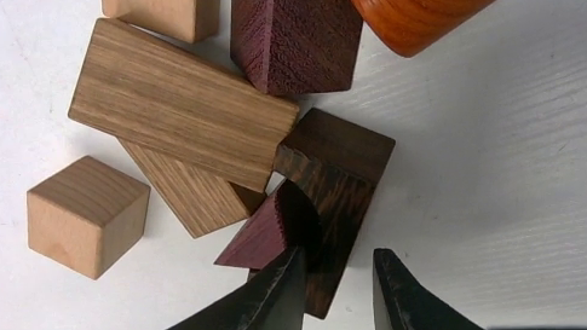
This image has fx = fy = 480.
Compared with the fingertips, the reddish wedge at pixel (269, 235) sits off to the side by two centimetres left.
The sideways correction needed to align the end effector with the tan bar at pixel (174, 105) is five centimetres left.
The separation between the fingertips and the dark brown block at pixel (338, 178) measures three centimetres.
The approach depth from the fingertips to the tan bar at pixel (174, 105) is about three centimetres.
